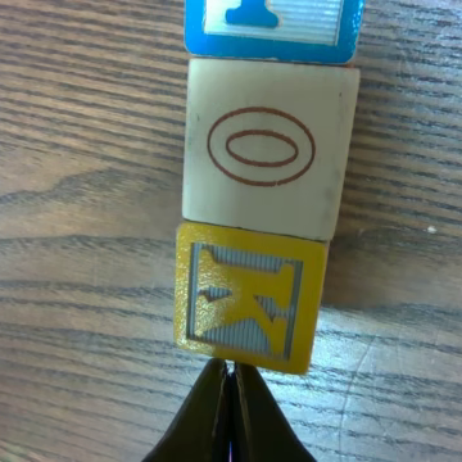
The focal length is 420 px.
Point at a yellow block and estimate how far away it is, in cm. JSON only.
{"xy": [248, 271], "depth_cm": 8.2}
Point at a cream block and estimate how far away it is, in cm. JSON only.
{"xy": [271, 109], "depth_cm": 7.1}
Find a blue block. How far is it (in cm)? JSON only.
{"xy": [302, 31], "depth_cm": 6.6}
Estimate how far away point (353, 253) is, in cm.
10.7
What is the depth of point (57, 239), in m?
0.13
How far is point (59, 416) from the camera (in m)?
0.15
